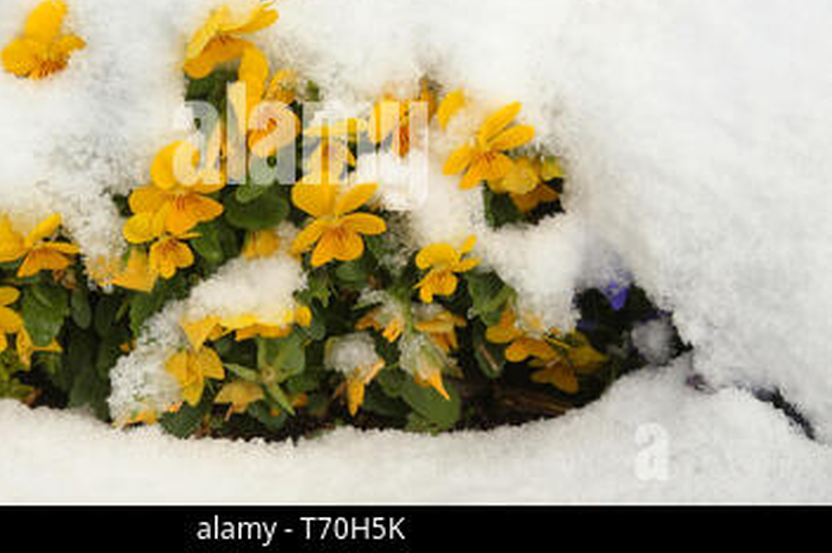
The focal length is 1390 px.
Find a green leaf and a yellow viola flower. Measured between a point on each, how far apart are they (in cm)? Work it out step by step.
Green leaf: at (256, 211), depth: about 48.2 cm
Yellow viola flower: at (263, 105), depth: about 46.7 cm
Offset across the image: about 3.6 cm
Depth offset = 48.2 - 46.7 = 1.5 cm
Straight-line distance = sqrt(offset across the image^2 + depth offset^2) = sqrt(3.6^2 + 1.5^2) = 3.9 cm
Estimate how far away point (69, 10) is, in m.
0.496
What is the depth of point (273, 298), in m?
0.489
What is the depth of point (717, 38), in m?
0.484
